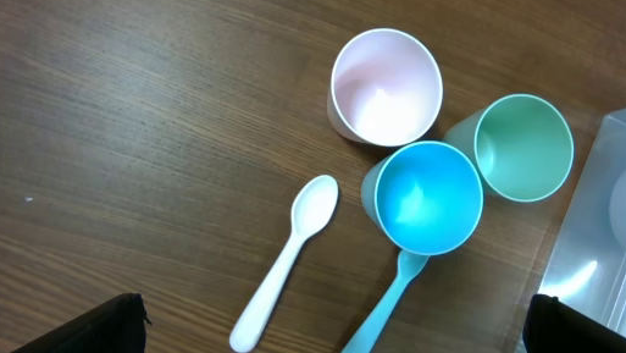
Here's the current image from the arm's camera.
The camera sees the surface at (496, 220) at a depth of 35.3cm.
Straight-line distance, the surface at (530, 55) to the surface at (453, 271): 21.5cm.
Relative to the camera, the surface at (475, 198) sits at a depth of 26.4cm.
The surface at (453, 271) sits 34.7cm from the camera.
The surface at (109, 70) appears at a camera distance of 32.1cm.
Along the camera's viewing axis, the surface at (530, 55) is 35.9cm out.
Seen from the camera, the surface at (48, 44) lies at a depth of 31.6cm.
